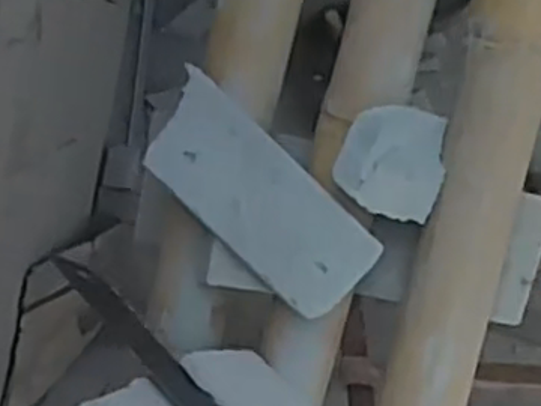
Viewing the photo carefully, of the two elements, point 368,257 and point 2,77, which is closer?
point 368,257

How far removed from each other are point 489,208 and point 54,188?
1400 mm

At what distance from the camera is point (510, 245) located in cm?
71.7

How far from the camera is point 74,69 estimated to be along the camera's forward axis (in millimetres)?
1913

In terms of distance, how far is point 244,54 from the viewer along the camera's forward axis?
684 millimetres

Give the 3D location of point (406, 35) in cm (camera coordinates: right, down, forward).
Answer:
(9.7, -11.9, 67.2)

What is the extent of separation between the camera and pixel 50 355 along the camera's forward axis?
2.25 m

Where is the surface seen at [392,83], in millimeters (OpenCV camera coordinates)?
(87, -85, 673)

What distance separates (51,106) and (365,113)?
3.923 ft

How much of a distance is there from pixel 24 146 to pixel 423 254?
1.05m

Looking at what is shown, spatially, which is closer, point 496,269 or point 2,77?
point 496,269

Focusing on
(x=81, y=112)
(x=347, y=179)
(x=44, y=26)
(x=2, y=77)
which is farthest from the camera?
(x=81, y=112)

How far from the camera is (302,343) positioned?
0.70 metres

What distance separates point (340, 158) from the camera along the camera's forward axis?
0.66 m

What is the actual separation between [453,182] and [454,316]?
9.7cm

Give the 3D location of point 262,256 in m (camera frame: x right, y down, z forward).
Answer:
(-0.006, 0.037, 0.662)

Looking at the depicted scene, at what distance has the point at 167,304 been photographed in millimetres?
720

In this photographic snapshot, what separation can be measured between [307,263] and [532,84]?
0.20m

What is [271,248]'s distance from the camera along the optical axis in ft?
2.17

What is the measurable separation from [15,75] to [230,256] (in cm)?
88.9

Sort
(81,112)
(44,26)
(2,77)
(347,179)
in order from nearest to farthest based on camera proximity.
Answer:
1. (347,179)
2. (2,77)
3. (44,26)
4. (81,112)

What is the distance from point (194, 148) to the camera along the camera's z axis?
2.165ft
